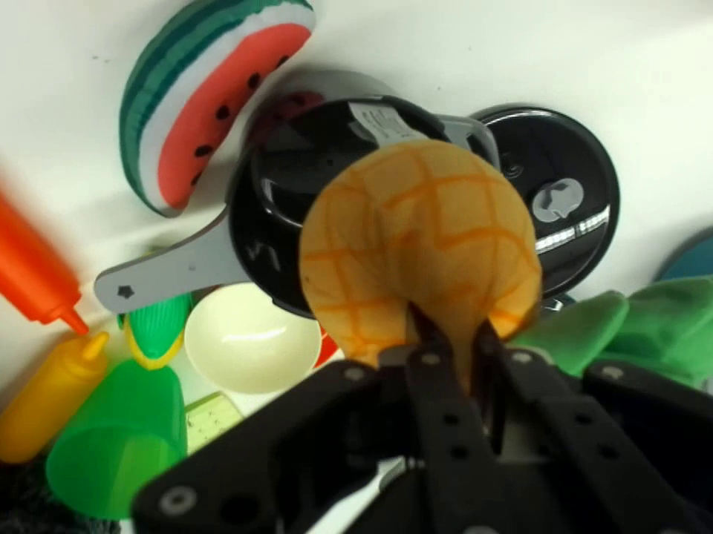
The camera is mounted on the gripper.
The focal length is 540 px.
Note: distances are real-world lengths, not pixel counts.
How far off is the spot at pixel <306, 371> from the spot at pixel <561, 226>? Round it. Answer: around 7 inches
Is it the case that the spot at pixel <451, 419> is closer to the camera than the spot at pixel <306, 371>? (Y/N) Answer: Y
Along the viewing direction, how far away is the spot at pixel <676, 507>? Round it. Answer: around 3 inches
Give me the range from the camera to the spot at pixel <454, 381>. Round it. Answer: around 5 inches
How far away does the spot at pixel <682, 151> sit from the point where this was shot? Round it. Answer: around 14 inches
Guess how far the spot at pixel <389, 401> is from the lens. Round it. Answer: around 5 inches
